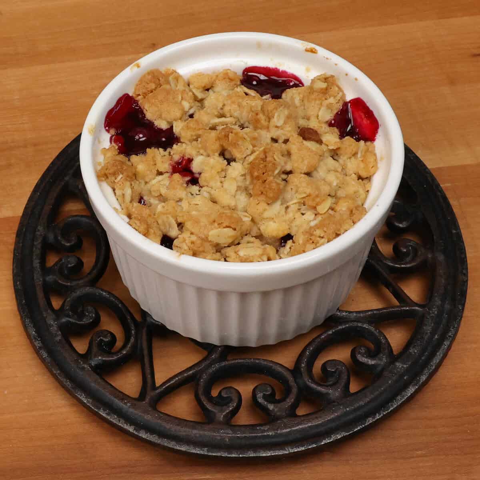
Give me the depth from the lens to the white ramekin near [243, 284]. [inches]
~13.3 in
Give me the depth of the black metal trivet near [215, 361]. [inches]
~14.4 in
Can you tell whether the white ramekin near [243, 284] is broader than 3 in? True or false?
true
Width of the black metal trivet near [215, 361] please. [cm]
~14.4 cm
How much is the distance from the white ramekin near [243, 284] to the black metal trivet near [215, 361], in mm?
~40 mm
